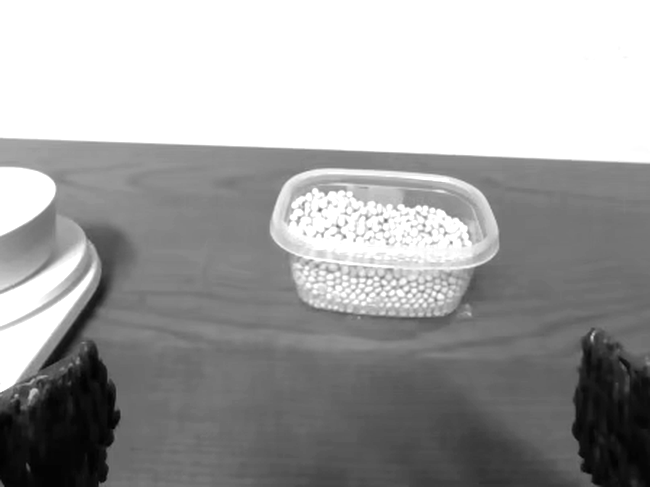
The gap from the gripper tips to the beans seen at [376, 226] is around 26.7 centimeters.
